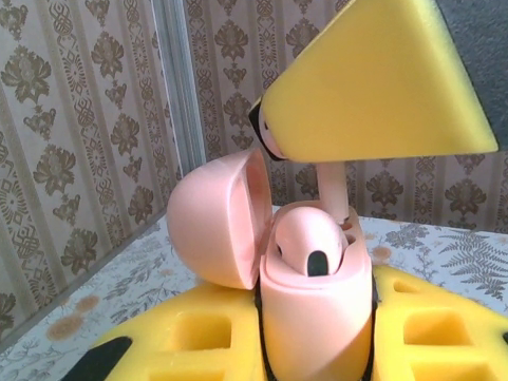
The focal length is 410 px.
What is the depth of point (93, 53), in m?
0.62
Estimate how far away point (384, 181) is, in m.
0.75
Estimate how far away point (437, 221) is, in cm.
74.8
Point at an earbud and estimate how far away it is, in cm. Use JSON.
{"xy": [311, 243], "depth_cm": 6.9}
